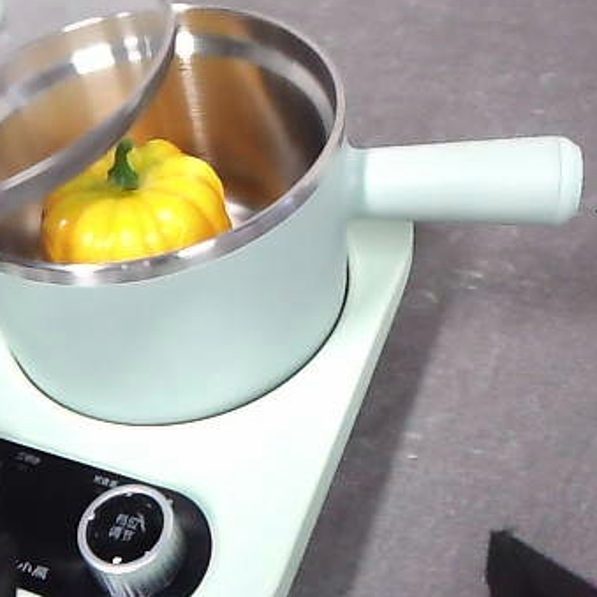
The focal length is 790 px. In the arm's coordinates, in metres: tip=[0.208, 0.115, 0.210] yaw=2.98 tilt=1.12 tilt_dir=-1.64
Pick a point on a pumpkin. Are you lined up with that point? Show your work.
Pumpkin: pixel (132, 203)
Going straight down, the gripper lands: below the picture
Offset right in the picture ~ -0.059 m
Offset up in the picture ~ 0.195 m
Picture right, in the arm's axes = (cos(yaw), sin(yaw)) = (cos(2.98), sin(2.98)) = (-0.987, 0.161)
Picture up, in the arm's axes = (-sin(yaw), cos(yaw)) = (-0.161, -0.987)
Move = offset right * picture right + offset up * picture up = -0.059 * (-0.987, 0.161) + 0.195 * (-0.161, -0.987) = (0.027, -0.202) m
Target = tip + move = (0.208, 0.115) + (0.027, -0.202) = (0.235, -0.087) m
Distance to move = sqrt(0.027**2 + (-0.202)**2) = 0.204 m
Lined up (within 0.02 m)? 0.204 >= 0.02, so no
